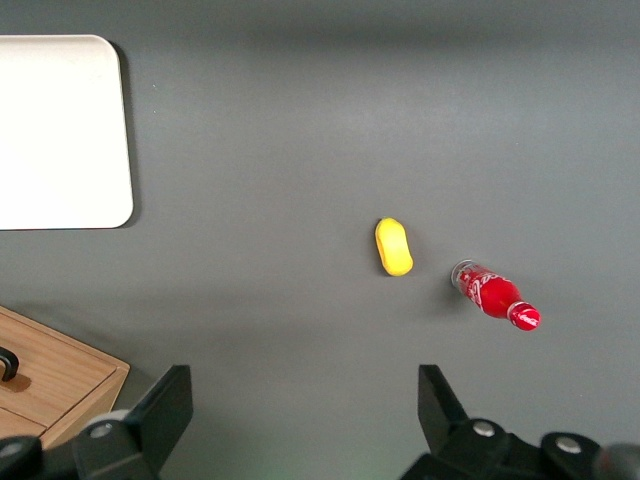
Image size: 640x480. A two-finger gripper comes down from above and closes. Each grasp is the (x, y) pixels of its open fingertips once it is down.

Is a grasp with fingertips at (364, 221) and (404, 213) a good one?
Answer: No

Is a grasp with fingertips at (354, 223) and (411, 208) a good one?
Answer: No

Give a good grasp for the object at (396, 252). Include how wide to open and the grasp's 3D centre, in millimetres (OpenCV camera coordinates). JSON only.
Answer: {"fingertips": [[371, 251], [411, 241]], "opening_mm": 60, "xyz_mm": [98, 9, 565]}

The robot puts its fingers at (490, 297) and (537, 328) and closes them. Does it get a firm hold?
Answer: Yes

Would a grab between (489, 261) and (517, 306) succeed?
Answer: No

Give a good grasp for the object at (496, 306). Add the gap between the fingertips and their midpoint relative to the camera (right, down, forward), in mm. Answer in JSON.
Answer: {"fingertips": [[493, 332], [532, 284]], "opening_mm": 70, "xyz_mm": [216, 78, 439]}

